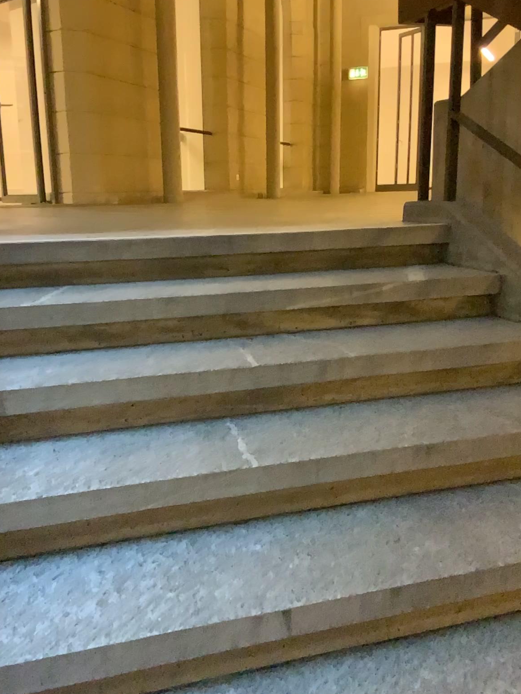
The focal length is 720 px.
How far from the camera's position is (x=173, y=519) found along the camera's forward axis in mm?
1658

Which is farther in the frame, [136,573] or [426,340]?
[426,340]

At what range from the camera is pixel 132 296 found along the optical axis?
216cm

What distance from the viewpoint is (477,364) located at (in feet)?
7.17

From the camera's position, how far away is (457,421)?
6.33 ft

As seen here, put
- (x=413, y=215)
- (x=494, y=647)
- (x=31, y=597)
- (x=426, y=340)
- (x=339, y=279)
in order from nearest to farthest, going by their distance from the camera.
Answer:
(x=31, y=597), (x=494, y=647), (x=426, y=340), (x=339, y=279), (x=413, y=215)

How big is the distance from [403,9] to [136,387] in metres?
2.04

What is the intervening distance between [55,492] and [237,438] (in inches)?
19.3

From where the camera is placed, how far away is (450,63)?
3050mm

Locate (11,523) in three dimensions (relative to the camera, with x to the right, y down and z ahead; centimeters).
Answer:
(-53, 37, 150)

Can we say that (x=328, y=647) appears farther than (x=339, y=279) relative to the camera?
No

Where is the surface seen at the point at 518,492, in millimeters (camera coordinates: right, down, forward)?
(653, 370, 1848)

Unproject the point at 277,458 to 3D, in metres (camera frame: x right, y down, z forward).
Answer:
(0.04, 0.26, 1.70)

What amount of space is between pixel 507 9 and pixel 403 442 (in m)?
1.56

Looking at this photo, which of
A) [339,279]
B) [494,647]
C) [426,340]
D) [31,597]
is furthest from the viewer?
[339,279]

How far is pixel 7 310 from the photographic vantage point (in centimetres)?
203

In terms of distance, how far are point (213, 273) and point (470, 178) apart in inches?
47.4

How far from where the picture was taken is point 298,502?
5.71ft

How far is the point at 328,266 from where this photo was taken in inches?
105

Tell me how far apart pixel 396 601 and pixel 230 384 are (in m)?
0.73

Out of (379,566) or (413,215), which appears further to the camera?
(413,215)

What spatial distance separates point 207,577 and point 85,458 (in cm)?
43

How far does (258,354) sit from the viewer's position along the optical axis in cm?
203
